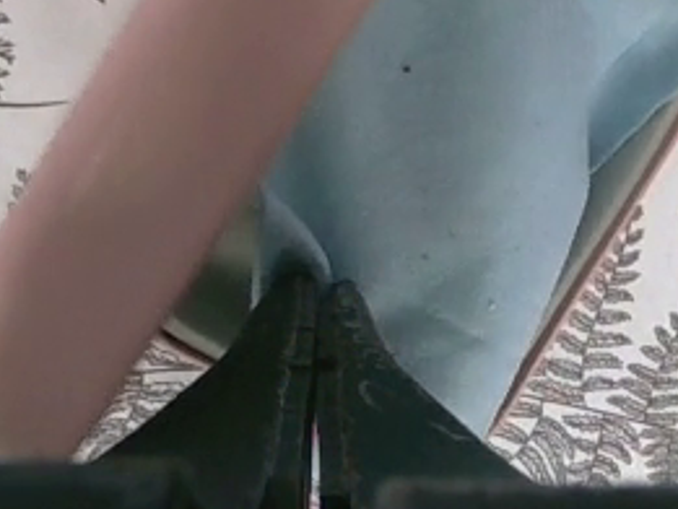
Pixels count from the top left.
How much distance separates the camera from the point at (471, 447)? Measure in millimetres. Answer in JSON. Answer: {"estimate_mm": 90}
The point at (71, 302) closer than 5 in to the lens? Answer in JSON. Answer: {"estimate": true}
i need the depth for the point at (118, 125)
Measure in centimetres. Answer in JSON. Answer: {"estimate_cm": 7.9}
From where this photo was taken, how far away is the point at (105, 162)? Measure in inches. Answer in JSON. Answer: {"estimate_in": 3.1}
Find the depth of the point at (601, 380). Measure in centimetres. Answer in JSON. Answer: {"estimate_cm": 19.0}
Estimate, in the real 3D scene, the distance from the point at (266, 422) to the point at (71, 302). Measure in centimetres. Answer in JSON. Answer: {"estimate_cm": 2.2}
